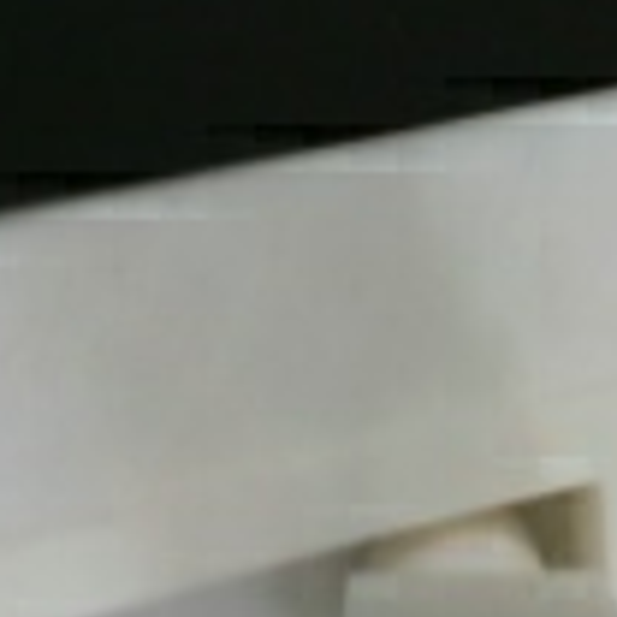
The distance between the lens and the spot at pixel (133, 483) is 11.5 centimetres.
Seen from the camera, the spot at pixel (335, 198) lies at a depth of 11.2 centimetres.
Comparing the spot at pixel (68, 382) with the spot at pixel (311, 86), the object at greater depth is the spot at pixel (311, 86).
